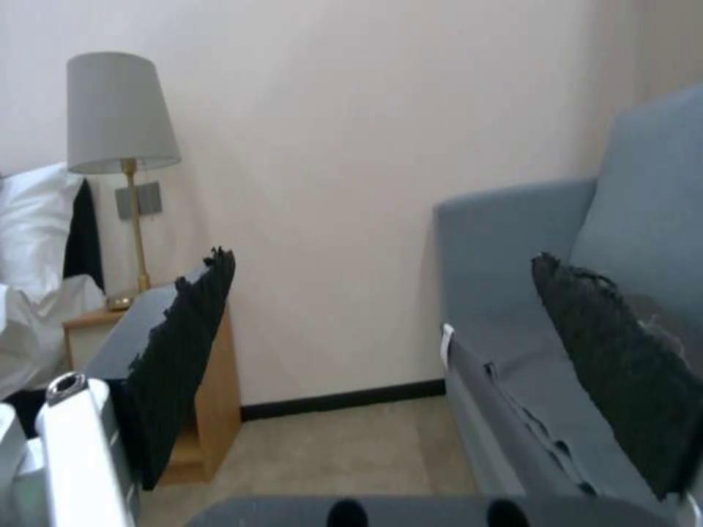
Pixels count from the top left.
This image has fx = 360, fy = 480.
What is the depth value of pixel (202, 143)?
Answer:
1371 millimeters
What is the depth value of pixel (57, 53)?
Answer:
1344 millimeters
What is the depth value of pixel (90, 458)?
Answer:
58 millimeters
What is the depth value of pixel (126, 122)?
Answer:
1074 millimeters
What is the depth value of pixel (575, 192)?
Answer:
1148 millimeters
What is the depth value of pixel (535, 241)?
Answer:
1167 millimeters
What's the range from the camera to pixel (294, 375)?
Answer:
1423 millimeters
